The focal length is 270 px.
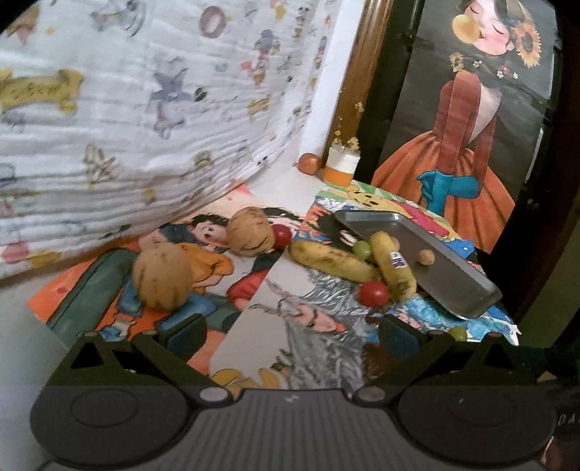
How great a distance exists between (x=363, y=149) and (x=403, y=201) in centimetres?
30.4

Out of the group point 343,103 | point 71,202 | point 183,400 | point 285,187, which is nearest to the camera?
point 183,400

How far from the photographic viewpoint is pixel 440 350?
0.077m

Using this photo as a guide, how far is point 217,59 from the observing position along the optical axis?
0.692 ft

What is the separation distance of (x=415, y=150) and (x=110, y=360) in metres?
1.020

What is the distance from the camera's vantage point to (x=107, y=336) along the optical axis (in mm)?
152

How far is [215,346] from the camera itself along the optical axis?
0.177m

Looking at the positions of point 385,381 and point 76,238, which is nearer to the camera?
point 385,381

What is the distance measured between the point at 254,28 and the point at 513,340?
1.719ft

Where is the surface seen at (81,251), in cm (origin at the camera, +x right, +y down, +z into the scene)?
(-17.1, 0.0, 16.9)

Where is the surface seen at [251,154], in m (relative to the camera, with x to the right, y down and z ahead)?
(-0.066, -0.157, 0.412)

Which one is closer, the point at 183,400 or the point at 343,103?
the point at 183,400

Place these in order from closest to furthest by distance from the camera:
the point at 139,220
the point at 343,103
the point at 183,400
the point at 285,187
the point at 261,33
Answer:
the point at 183,400 → the point at 139,220 → the point at 261,33 → the point at 285,187 → the point at 343,103

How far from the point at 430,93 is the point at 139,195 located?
3.194 feet

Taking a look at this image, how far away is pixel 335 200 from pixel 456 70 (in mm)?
752

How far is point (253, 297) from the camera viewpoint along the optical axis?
0.781 feet

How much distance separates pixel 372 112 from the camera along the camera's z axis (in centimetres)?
84.8

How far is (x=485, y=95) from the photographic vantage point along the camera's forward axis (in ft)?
2.190

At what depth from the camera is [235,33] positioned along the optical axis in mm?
208

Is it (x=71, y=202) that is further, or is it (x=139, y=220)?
(x=139, y=220)

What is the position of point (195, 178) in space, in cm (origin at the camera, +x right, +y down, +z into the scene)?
(-10.5, -7.9, 27.3)

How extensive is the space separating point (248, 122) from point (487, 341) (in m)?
0.362

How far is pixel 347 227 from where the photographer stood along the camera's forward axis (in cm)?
45.0
